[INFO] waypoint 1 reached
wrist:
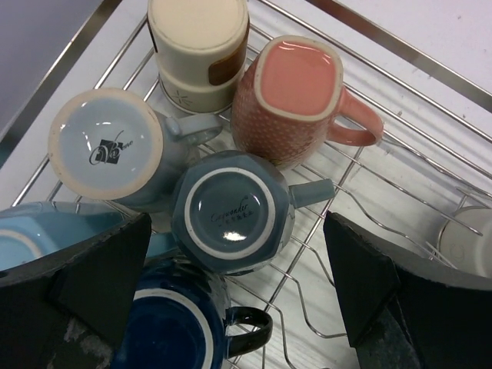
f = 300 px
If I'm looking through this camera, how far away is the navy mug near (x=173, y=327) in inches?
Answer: 6.8
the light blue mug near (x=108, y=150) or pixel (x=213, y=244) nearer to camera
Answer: pixel (x=213, y=244)
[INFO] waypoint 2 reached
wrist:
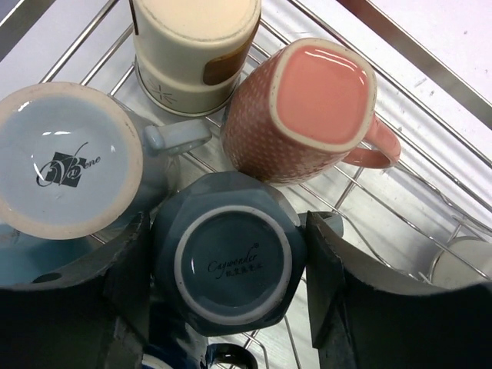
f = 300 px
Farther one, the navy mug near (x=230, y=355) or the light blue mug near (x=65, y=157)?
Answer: navy mug
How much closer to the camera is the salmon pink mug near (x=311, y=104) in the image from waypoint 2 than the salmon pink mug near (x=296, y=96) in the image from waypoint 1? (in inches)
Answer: 1.4
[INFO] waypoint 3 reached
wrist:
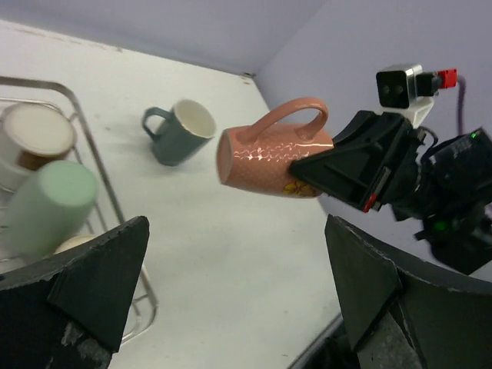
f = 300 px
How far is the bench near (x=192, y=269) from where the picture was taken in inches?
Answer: 19.0
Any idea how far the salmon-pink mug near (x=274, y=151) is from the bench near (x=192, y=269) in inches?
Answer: 11.3
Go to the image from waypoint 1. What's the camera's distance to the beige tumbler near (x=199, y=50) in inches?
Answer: 7.4
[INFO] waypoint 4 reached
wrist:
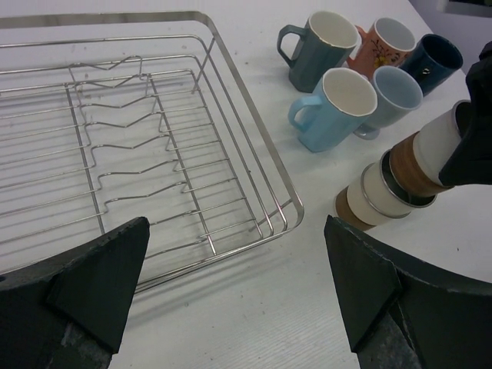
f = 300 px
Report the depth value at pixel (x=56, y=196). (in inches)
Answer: 13.8
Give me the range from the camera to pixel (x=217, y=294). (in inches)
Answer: 13.8
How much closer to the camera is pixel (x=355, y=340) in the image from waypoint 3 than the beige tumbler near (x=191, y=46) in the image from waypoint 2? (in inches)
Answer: 1.6
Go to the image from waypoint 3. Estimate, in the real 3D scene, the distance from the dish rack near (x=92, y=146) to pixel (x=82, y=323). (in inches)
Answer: 12.2
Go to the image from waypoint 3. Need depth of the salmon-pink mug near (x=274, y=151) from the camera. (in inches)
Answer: 11.0
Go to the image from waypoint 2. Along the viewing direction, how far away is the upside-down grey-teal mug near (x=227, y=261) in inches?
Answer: 4.7
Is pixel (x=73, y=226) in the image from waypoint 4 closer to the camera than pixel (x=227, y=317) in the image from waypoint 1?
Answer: Nope
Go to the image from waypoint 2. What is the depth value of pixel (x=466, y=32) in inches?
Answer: 12.1
